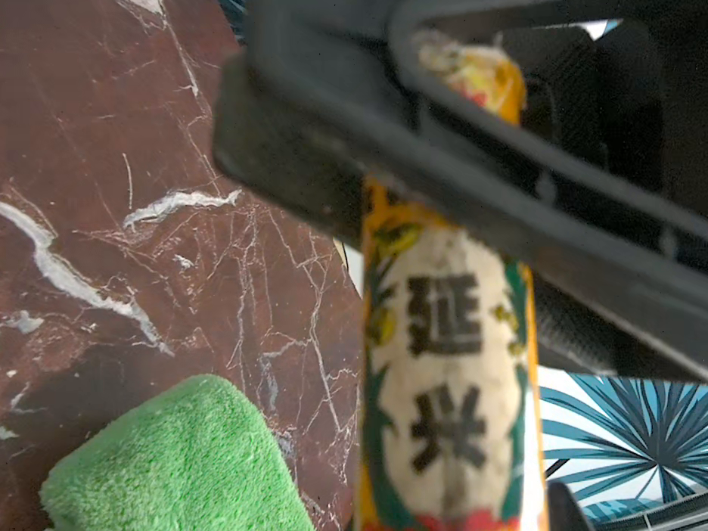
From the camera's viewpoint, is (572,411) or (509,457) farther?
(572,411)

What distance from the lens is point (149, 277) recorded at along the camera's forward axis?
32.9 centimetres

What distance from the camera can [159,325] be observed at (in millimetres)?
326

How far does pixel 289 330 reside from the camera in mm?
447

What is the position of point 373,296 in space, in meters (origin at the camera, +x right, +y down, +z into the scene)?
(0.003, 0.003, 0.062)

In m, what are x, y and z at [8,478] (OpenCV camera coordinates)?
(-0.126, 0.074, 0.235)

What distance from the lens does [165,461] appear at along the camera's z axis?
233 millimetres

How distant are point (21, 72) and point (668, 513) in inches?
33.71

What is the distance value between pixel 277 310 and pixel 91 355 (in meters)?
0.172

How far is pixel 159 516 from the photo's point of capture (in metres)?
0.223

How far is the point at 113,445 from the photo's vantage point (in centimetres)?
23.1

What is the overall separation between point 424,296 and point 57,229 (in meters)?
0.273

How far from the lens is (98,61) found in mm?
343

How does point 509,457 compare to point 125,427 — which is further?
point 125,427

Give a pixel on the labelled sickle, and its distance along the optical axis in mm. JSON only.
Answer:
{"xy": [448, 392], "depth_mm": 56}

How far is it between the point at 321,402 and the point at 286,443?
65 millimetres

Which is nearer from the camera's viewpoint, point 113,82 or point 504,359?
point 504,359

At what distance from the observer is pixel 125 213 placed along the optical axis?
1.073ft
